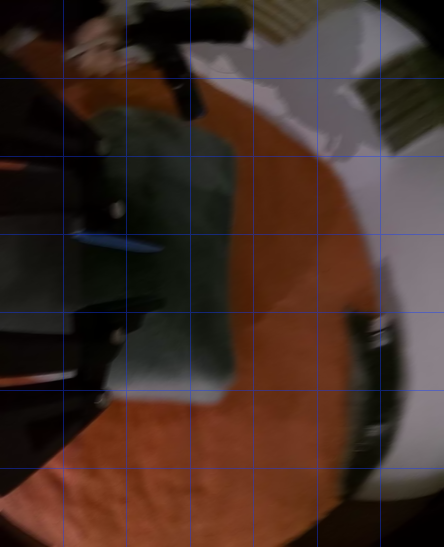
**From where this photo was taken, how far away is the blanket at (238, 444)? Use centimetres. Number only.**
20

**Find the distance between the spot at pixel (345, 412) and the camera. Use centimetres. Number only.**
33

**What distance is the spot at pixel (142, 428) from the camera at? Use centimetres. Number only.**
16

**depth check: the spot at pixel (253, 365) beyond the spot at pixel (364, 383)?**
no

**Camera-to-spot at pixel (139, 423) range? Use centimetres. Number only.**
17

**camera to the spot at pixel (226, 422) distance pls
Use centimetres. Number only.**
21

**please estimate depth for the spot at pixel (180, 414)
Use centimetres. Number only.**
19

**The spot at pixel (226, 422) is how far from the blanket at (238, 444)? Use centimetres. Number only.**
4

